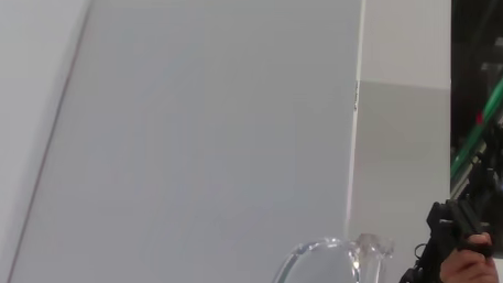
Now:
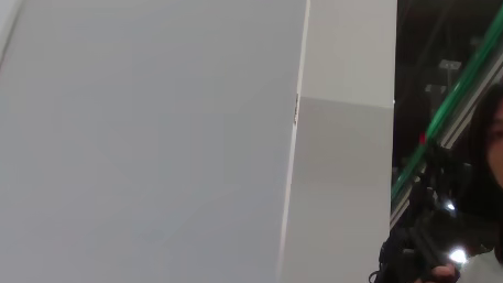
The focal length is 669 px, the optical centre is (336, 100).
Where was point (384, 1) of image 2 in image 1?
out of view
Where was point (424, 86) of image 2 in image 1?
[480, 64]
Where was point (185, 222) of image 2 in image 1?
[252, 208]
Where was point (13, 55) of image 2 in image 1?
[86, 52]
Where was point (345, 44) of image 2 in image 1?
[399, 26]
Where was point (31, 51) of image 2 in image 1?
[102, 47]
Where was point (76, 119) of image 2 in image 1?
[147, 111]
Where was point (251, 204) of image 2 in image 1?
[314, 189]
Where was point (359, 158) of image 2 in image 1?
[416, 139]
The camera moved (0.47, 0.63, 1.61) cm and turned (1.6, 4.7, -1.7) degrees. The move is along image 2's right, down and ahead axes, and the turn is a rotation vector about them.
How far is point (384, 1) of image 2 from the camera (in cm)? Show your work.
Match in image 1: out of view, so can't triangulate
Depth by eye ≈ 231.3 cm
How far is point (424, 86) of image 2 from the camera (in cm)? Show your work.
Match in image 1: (480, 64)
Lens distortion: small
Corrected for the turn = (480, 64) rotated by (-1.6, -4.7, 1.7) degrees = (424, 87)
Shift in y = 87 − 86 = 1 px, too small to triangulate
Depth by eye ≈ 533.2 cm
